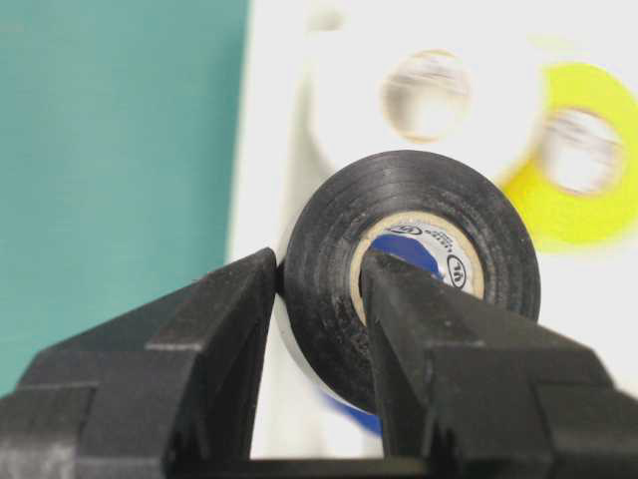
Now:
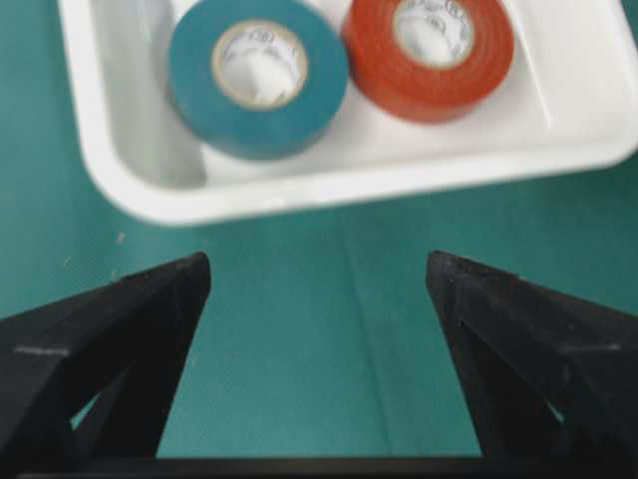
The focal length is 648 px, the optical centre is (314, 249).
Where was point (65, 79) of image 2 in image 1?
out of view
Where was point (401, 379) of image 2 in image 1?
out of view
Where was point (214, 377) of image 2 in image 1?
out of view
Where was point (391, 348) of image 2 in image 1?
out of view
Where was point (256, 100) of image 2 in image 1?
out of view
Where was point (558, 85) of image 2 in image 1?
out of view
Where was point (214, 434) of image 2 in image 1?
out of view
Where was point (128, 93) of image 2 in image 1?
out of view
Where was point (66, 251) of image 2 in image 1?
out of view
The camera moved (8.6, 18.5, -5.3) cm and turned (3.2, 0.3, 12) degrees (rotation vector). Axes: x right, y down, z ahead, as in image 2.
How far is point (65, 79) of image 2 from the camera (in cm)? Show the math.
In image 1: out of view, so can't triangulate
Estimated depth ≈ 26.3 cm
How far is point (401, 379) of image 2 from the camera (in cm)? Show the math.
In image 1: out of view, so can't triangulate
Estimated depth ≈ 26.0 cm
